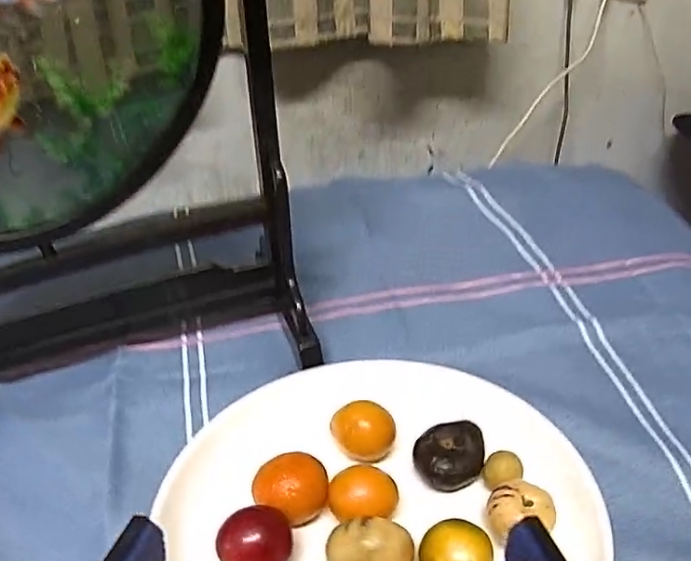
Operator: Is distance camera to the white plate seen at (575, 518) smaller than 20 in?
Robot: Yes
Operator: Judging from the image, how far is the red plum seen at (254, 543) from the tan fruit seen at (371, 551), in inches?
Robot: Just about 2.3 in.
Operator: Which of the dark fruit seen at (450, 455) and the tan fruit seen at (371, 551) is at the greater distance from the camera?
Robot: The farther one is the dark fruit.
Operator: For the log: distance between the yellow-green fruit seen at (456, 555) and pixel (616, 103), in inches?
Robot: ~46.2 in
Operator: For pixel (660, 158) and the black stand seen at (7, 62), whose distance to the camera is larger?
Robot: The more distant is pixel (660, 158).
